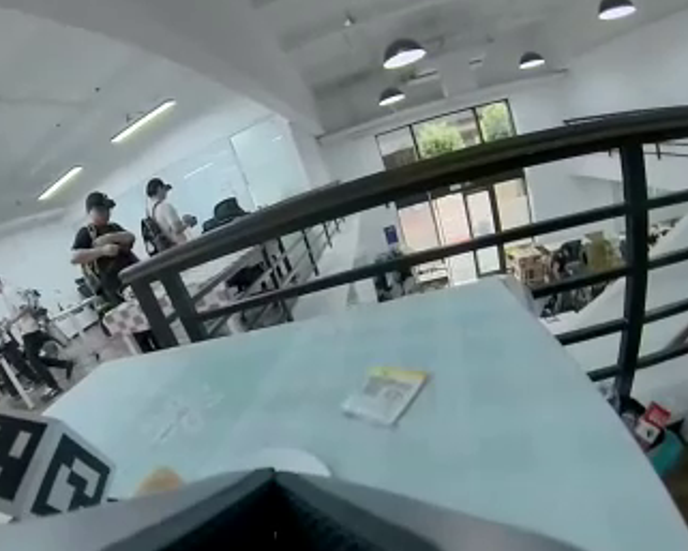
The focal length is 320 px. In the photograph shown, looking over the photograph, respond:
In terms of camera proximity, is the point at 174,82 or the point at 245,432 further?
the point at 174,82

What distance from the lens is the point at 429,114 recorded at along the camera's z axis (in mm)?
5406

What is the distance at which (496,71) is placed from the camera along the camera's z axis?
16.401ft

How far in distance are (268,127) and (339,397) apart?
184.83 inches

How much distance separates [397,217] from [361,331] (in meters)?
5.827

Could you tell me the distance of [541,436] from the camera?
0.958ft

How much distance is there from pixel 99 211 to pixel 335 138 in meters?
4.376

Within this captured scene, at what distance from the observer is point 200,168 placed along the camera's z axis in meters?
4.516

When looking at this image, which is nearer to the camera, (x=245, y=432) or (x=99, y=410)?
(x=245, y=432)

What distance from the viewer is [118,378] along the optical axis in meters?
0.727

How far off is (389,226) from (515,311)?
5.831 meters

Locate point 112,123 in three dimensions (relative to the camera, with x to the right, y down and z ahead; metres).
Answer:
(-3.260, -2.355, 3.859)

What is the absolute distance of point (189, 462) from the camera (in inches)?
14.76

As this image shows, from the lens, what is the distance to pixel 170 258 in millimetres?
900

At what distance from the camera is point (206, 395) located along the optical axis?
0.539 metres

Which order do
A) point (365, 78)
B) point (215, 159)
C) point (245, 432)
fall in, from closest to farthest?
point (245, 432) → point (215, 159) → point (365, 78)

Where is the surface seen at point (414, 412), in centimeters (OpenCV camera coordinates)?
(9.1, 16.5, 37.9)

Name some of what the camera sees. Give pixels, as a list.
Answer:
- plate (290, 464)
